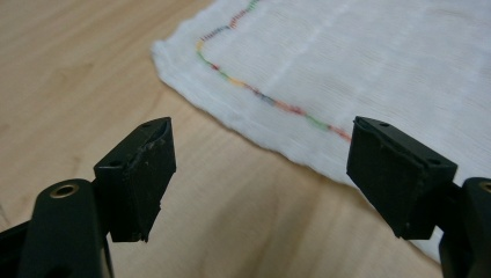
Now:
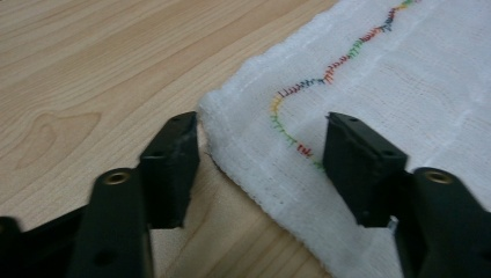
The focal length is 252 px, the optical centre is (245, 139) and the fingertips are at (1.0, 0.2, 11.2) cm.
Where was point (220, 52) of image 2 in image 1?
[164, 20]
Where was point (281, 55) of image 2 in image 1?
[203, 16]
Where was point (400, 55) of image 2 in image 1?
[281, 4]
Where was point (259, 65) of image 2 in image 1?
[189, 24]
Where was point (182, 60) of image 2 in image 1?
[140, 28]
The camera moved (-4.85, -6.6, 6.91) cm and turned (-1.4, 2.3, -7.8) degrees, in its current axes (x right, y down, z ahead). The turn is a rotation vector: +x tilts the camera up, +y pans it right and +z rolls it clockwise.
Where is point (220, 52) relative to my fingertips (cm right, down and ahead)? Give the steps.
Match in image 1: (164, 20)
Lens distortion: small
Corrected for the turn = (164, 20) rotated by (1.4, -2.3, 7.8) degrees = (169, 0)
Disparity in y = 0 − 52 = -52 px
Pixels from centre = 0 − 139 = -139 px
Depth = (focal length × move down − pixels from centre × move ahead) ÷ disparity = (252 × (-6.6) − (-139) × 6.91) ÷ (-52) = (-1663.2 − (-960.49)) ÷ (-52) = -702.71 ÷ (-52) = 13.5 cm
Right of the camera = (x − centre x) × depth ÷ focal length = (220 − 245) × 13.5 ÷ 252 = -1.3 cm
Down from the camera = (y − centre y) × depth ÷ focal length = (52 − 139) × 13.5 ÷ 252 = -4.7 cm
From the fingertips = (right, down, depth) − fingertips = (-1.3, -4.7, 13.5) − (1.0, 0.2, 11.2) = (-2.3, -4.9, 2.3) cm
Between the fingers? no
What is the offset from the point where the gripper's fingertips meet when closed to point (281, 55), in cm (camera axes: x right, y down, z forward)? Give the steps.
Match in image 1: (203, 16)
Lens distortion: small
Corrected for the turn = (203, 16) rotated by (1.4, -2.3, 7.8) degrees = (210, 2)
Disparity in x = 210 − 281 = -71 px
Pixels from centre = 210 − 245 = -35 px
Depth = (focal length × move right − pixels from centre × move ahead) ÷ disparity = (252 × (-4.85) − (-35) × 6.91) ÷ (-71) = (-1222.2 − (-241.85)) ÷ (-71) = -980.35 ÷ (-71) = 13.8 cm
Right of the camera = (x − centre x) × depth ÷ focal length = (281 − 245) × 13.8 ÷ 252 = 2.0 cm
Down from the camera = (y − centre y) × depth ÷ focal length = (55 − 139) × 13.8 ÷ 252 = -4.6 cm
From the fingertips = (right, down, depth) − fingertips = (2.0, -4.6, 13.8) − (1.0, 0.2, 11.2) = (1.0, -4.8, 2.6) cm
Between the fingers? no
